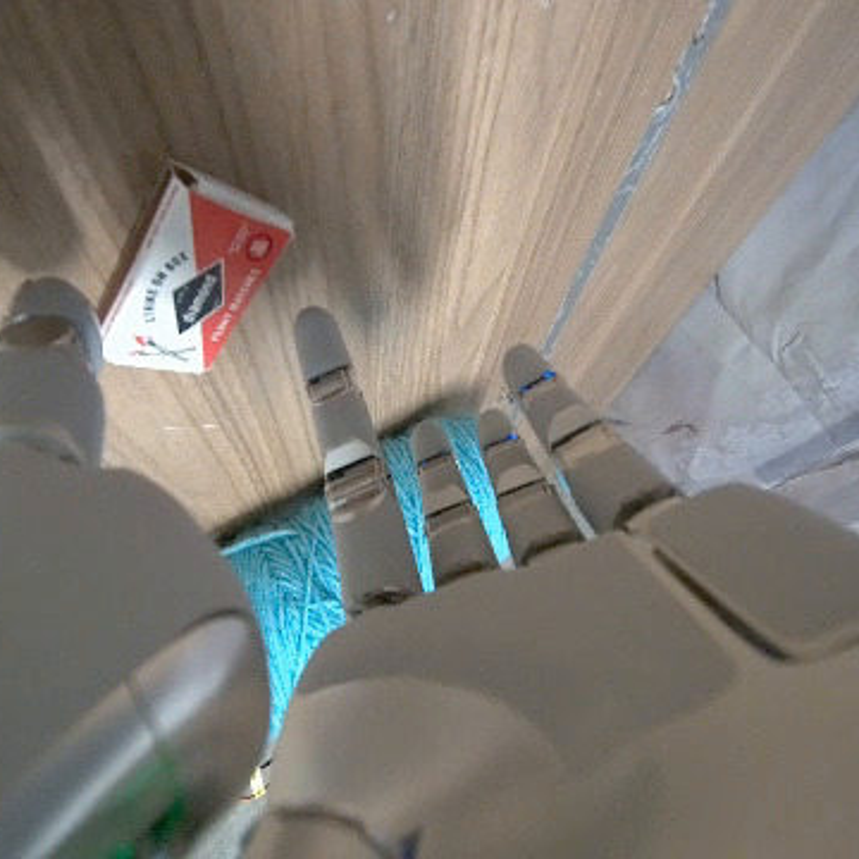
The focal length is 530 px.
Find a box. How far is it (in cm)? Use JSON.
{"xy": [196, 270], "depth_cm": 14.3}
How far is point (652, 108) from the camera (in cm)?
23.9
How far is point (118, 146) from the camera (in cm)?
12.0
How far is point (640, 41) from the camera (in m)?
0.200
